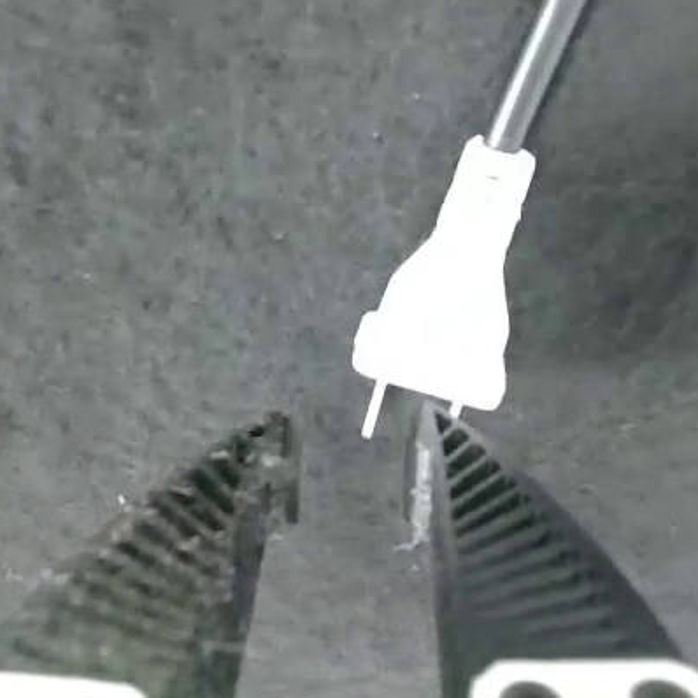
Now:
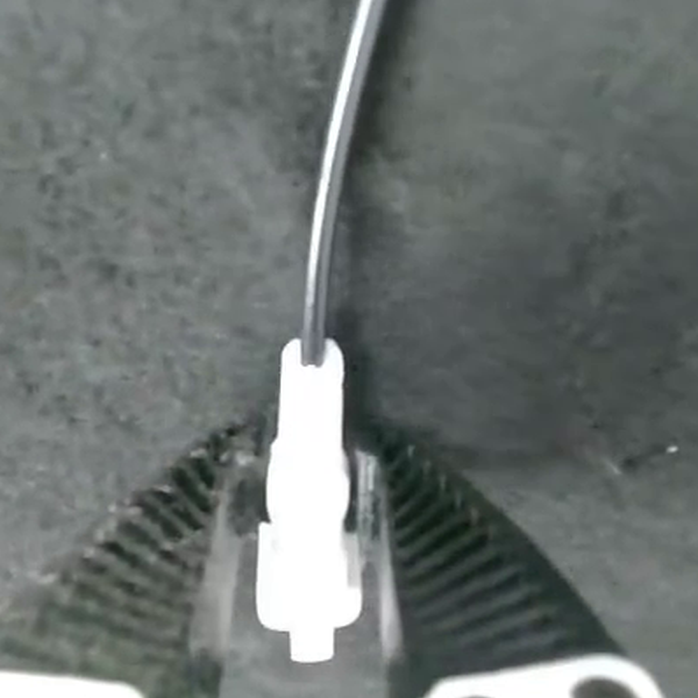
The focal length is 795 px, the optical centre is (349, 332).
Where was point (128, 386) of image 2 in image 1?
[284, 200]
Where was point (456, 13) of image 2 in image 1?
out of view
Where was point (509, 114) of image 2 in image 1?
out of view
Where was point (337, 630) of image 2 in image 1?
hidden
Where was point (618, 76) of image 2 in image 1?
out of view
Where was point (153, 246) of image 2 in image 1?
[317, 33]
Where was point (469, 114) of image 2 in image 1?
out of view
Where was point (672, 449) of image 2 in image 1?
out of view
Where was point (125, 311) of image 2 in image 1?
[285, 112]
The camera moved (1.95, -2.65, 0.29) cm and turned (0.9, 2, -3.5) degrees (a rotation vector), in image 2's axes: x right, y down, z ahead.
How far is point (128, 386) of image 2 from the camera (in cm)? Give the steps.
Match in image 1: (284, 200)
Lens distortion: small
Corrected for the turn = (284, 200) rotated by (-0.9, -2, 3.5) degrees = (264, 208)
Disparity in y = 208 − 386 = -178 px
Pixels from centre = 208 − 332 = -124 px
Depth = (focal length × move down − pixels from centre × move ahead) / disparity = (795 × (-2.65) − (-124) × 0.29) / (-178) = (-2106.75 − (-35.96)) / (-178) = -2070.79 / (-178) = 11.6 cm
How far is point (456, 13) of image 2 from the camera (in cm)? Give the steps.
Match in image 1: out of view, so can't triangulate
Depth ≈ 8.1 cm
